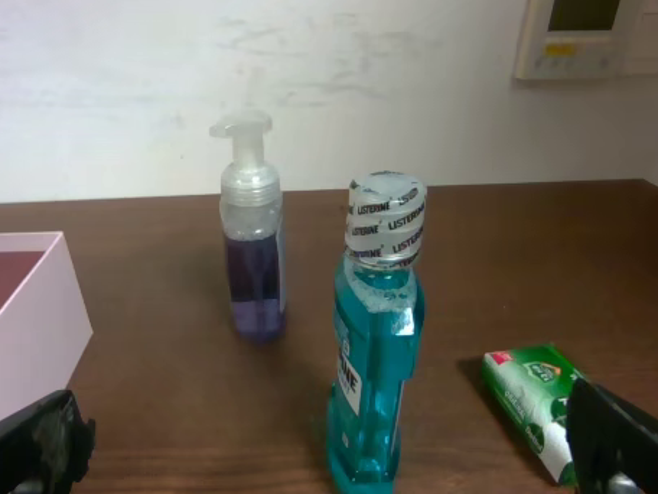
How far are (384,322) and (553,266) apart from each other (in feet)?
1.154

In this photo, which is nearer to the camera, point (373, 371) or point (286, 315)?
point (373, 371)

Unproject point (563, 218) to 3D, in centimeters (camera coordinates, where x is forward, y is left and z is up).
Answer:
(57.5, -28.1, 3.4)

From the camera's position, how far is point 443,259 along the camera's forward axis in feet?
1.581

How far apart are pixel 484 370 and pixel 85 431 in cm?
28.0

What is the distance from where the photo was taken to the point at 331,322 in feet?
1.283

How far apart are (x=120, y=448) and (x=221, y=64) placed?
429 mm

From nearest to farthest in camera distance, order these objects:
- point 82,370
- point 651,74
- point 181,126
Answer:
point 82,370 < point 181,126 < point 651,74

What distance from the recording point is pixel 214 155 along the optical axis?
59.6 centimetres

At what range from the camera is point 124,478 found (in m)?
0.259

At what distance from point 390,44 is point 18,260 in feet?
1.492

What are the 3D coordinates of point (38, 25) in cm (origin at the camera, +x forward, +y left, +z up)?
(49.3, 32.0, 24.4)

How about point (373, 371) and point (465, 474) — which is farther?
point (465, 474)

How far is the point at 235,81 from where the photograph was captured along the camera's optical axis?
1.816ft

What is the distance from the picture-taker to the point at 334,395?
0.827 ft

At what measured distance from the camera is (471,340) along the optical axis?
1.230 feet

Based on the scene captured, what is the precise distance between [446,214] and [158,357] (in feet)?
1.232

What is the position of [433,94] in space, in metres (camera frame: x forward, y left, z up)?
(0.597, -0.132, 0.193)

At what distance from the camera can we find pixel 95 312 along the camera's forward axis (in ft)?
1.280

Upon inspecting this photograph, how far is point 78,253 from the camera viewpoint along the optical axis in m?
0.477

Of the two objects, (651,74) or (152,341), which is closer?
(152,341)

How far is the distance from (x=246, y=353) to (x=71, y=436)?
0.907ft

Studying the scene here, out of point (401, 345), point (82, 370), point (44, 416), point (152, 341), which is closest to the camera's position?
point (44, 416)
